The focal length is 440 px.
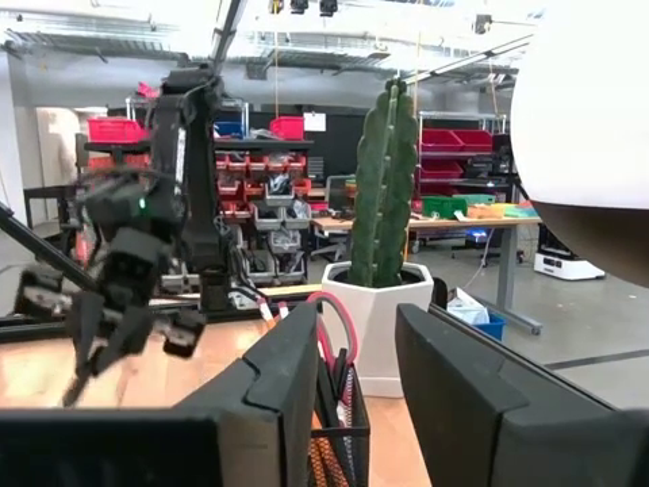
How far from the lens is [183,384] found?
543 millimetres

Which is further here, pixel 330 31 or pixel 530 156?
pixel 330 31

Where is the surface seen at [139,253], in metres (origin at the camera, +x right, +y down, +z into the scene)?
(-0.189, 0.010, 0.442)

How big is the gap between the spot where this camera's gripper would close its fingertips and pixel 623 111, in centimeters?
16.5

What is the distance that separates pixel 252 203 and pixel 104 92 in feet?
13.026

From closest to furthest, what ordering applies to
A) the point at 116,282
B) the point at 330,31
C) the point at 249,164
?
the point at 116,282
the point at 249,164
the point at 330,31

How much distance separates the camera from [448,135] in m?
5.334

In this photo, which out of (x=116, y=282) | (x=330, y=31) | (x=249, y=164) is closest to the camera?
(x=116, y=282)

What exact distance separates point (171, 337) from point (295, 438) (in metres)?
0.435

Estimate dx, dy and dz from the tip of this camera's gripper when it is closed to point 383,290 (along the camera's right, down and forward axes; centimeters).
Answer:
(5.5, 3.1, 36.4)

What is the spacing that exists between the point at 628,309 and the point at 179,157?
12.537 feet

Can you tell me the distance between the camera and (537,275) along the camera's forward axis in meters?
4.335

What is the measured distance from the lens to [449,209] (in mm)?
2672

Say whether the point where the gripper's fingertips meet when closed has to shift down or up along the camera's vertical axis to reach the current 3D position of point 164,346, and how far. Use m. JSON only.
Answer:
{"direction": "down", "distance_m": 0.095}

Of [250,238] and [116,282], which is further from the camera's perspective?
[250,238]

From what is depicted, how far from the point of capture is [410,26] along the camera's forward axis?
517.0 centimetres

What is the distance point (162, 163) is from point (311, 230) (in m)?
2.604

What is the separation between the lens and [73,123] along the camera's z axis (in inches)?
196.89

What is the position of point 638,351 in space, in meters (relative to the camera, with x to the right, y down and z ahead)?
(1.914, 0.655, 2.689)

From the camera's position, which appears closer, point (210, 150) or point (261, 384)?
point (261, 384)

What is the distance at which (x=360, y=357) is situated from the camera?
501 mm

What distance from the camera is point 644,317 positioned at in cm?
322.3

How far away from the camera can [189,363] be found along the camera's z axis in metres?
0.602

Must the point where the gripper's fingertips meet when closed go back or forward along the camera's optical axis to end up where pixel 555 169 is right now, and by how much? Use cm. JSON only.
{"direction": "forward", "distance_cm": 11.8}

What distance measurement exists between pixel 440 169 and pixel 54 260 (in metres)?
5.061

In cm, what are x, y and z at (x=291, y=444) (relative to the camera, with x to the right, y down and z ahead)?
(-0.5, 3.1, 6.7)

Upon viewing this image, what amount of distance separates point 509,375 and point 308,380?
3.7 cm
